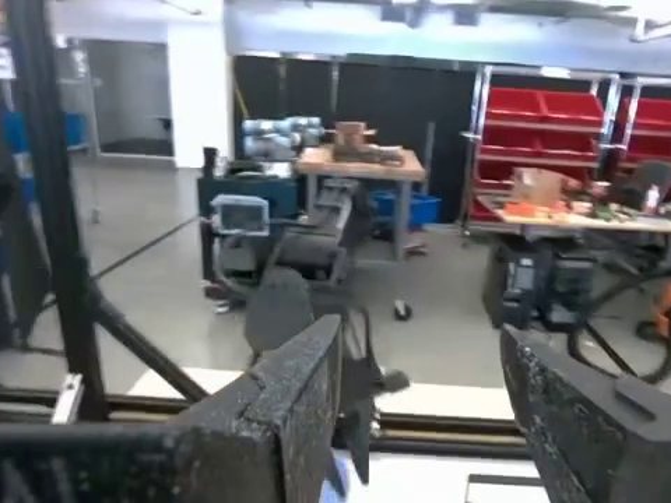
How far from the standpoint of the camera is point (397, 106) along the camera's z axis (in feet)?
13.607

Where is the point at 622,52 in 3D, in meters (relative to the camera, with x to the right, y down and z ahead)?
(2.726, -1.890, 4.072)

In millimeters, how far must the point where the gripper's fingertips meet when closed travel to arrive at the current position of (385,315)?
2846

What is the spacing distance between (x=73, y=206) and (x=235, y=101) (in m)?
4.079

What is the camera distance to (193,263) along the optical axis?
12.083 feet

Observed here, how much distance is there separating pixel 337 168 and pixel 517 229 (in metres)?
1.370

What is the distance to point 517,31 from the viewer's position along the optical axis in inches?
165.73

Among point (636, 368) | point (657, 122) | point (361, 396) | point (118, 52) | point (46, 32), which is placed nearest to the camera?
point (361, 396)

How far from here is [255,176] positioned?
2.648 metres

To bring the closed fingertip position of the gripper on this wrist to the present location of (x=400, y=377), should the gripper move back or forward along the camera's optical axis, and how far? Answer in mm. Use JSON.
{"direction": "forward", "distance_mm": 396}

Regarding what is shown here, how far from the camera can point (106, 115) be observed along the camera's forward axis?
16.170 ft

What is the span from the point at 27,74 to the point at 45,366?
7.632 ft

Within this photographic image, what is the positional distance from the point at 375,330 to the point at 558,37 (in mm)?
3470

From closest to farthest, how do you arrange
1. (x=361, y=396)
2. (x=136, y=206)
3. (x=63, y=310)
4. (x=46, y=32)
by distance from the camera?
(x=361, y=396) < (x=46, y=32) < (x=63, y=310) < (x=136, y=206)

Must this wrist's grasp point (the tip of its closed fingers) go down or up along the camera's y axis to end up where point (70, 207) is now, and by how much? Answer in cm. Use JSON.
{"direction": "up", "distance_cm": 7.6}

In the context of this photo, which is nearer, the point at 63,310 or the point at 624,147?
the point at 63,310

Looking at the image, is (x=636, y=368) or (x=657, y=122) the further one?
(x=657, y=122)

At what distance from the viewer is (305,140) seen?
2995mm

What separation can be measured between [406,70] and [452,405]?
3848 mm

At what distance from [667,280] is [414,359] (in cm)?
168.1

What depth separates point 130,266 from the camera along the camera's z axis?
3.598 meters

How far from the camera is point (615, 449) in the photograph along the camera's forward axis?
2.32 inches

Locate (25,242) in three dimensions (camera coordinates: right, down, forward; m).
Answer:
(-1.802, -0.052, 2.782)

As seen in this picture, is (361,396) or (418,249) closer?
(361,396)

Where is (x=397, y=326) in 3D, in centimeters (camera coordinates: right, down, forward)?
(38.9, 46.2, 277.1)

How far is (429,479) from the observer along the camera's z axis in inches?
24.55

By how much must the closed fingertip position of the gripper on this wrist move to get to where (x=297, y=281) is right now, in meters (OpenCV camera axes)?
(-0.054, 0.009, 0.316)
